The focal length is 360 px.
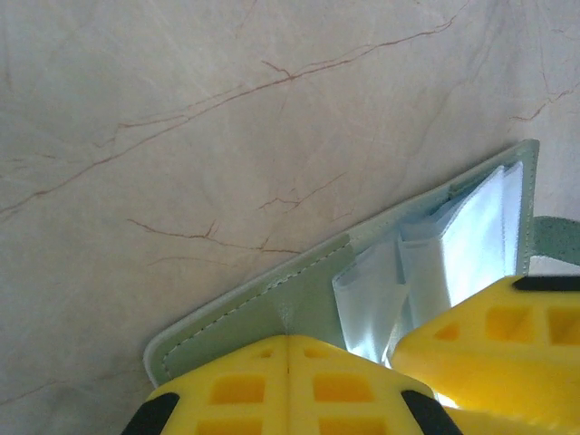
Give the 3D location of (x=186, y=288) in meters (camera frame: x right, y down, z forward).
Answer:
(-0.021, 0.015, 0.077)

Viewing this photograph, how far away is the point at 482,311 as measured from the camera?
0.093 metres

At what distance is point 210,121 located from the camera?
2.81 inches

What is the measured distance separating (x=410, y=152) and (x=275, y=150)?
0.160ft

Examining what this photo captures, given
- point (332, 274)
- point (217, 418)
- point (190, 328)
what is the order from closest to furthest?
1. point (217, 418)
2. point (190, 328)
3. point (332, 274)

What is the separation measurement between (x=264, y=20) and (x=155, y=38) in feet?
0.076

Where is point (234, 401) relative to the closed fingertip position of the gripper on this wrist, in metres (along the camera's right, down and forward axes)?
(-0.011, 0.001, -0.022)

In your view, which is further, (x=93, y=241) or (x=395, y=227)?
(x=395, y=227)

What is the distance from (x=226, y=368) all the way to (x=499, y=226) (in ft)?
0.398

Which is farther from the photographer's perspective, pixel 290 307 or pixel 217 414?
pixel 290 307

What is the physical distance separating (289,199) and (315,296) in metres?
0.029

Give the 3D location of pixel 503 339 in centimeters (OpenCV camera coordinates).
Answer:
(5.8, 3.2, 9.3)

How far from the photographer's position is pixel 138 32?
0.199ft

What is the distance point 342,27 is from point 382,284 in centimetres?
7.4

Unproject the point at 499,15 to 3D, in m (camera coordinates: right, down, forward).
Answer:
(0.072, -0.068, 0.118)

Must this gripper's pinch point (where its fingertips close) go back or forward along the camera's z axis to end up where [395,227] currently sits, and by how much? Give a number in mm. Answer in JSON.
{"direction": "forward", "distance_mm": 19}

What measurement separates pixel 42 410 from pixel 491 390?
0.332 feet

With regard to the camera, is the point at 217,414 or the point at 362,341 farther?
the point at 362,341

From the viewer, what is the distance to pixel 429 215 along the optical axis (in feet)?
0.394

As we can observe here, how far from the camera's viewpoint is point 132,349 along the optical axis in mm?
73

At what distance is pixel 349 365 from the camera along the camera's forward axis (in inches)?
2.85

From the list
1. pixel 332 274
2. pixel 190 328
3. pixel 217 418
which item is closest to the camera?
pixel 217 418

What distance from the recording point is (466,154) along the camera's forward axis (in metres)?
0.125

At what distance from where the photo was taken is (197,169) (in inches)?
2.83

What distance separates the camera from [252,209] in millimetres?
81

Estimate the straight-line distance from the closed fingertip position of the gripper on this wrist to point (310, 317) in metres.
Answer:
0.011

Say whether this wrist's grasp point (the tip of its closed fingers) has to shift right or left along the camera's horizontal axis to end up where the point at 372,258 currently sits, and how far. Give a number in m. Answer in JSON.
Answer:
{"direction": "right", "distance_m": 0.026}
